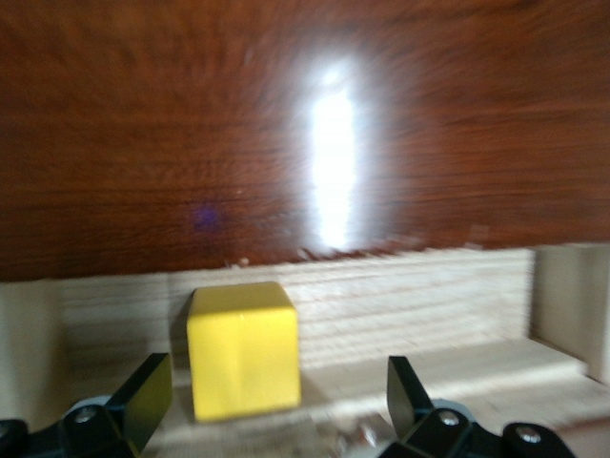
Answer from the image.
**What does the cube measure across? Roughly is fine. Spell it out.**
Forty-six millimetres

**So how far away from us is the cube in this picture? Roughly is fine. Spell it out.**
One hundred fifty-eight millimetres

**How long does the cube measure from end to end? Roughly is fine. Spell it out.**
Sixty-five millimetres

